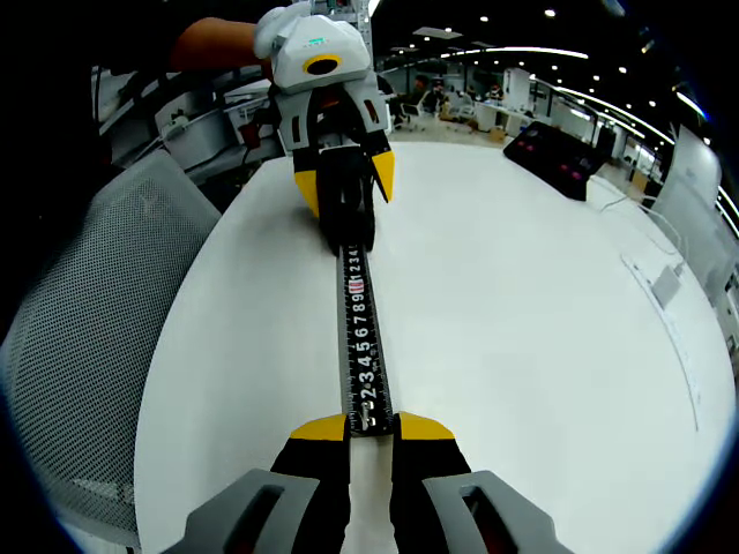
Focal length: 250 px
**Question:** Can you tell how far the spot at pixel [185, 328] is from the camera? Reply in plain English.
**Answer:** Along the camera's viewing axis, the spot at pixel [185, 328] is 6.7 inches out.

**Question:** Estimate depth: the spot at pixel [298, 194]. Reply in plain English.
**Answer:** The estimated depth of the spot at pixel [298, 194] from the camera is 12.8 inches.

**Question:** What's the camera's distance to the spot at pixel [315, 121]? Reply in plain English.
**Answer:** The spot at pixel [315, 121] is at a depth of 7.3 inches.

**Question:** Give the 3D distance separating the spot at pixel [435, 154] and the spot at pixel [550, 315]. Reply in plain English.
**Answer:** A string stretched from the spot at pixel [435, 154] to the spot at pixel [550, 315] would measure 15.3 inches.

